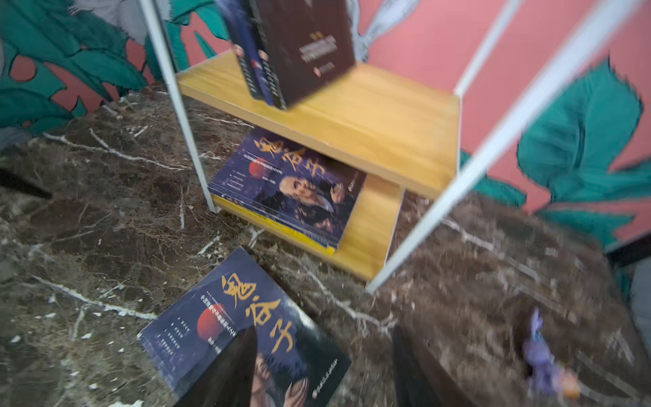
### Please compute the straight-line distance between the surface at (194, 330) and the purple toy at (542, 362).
Roughly 45.1 cm.

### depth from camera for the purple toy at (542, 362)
Roughly 29.9 cm.

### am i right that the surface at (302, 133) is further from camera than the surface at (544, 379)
No.

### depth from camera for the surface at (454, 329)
Roughly 33.6 cm.

